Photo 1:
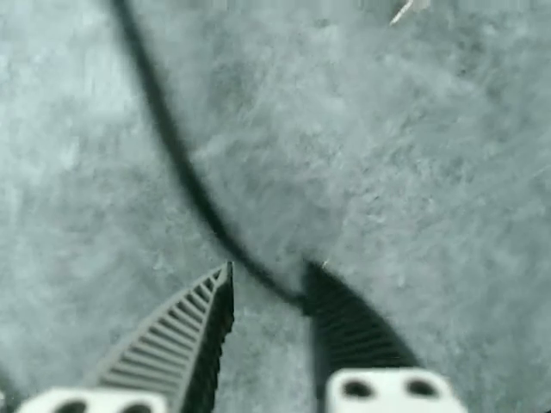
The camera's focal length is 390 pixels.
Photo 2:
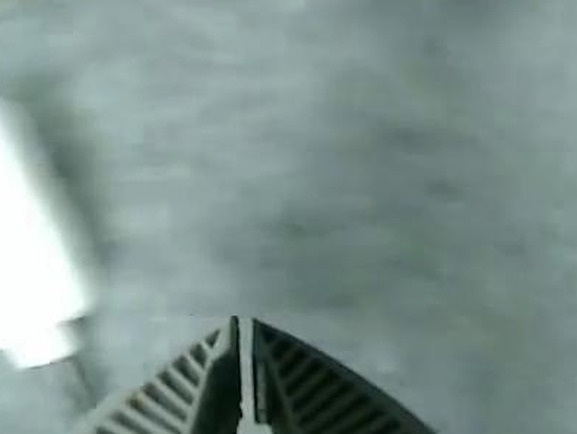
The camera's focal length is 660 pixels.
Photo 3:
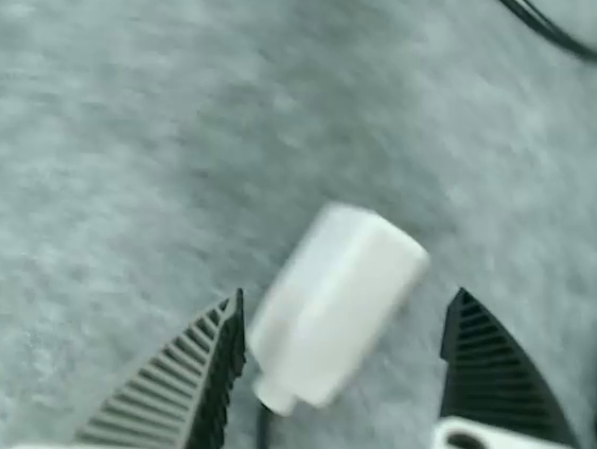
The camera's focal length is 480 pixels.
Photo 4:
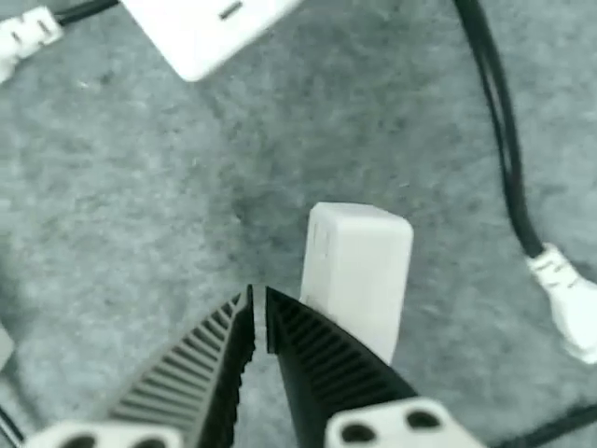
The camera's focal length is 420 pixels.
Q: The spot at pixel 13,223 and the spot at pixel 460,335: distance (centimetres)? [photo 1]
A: That's roughly 17.0 cm.
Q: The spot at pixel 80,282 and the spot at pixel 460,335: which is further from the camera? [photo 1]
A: The spot at pixel 460,335 is the farther one.
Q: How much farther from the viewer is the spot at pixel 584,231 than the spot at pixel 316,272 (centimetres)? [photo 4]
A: by 2.2 cm
